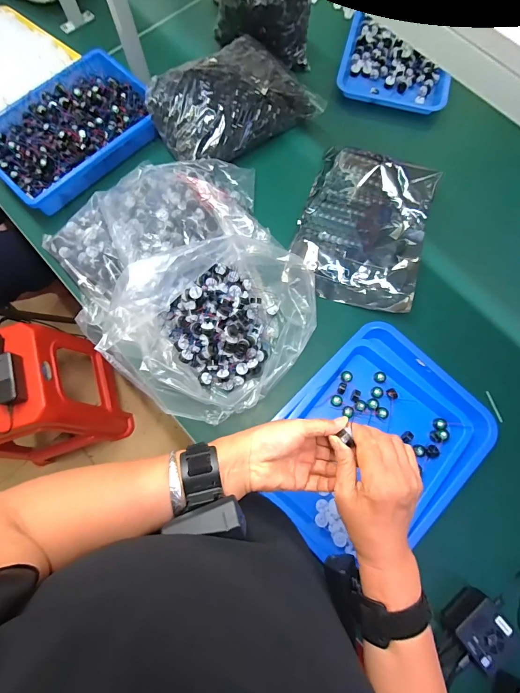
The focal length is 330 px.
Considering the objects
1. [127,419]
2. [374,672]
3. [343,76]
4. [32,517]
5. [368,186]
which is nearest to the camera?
[32,517]

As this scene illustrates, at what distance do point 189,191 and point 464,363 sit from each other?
2.277 feet

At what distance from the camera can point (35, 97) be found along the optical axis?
2.485 ft

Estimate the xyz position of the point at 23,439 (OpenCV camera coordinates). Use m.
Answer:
(-0.875, 0.343, 1.236)

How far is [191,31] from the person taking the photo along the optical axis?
3.026ft

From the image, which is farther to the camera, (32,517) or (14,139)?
(14,139)

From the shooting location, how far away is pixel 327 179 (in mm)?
726

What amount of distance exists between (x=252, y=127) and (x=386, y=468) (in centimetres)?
72.4

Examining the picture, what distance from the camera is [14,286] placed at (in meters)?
1.132

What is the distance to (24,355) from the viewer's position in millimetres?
899

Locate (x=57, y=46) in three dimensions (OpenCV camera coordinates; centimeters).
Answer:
(-50.7, -75.2, 83.8)

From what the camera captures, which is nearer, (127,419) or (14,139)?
(14,139)

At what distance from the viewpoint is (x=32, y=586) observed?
21.4 cm

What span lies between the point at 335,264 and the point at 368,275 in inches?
2.76

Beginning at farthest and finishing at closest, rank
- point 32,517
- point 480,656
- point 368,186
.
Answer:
1. point 368,186
2. point 480,656
3. point 32,517

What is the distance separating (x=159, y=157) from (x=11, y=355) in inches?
24.98

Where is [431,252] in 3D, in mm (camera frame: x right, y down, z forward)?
(443, -243, 864)

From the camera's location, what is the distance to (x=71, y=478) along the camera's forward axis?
292 millimetres

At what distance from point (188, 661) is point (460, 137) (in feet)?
3.324

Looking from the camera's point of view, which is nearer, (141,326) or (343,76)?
(141,326)

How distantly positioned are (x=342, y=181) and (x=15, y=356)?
3.011ft

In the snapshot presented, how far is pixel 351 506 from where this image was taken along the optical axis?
328 mm

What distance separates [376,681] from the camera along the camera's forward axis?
0.292 meters
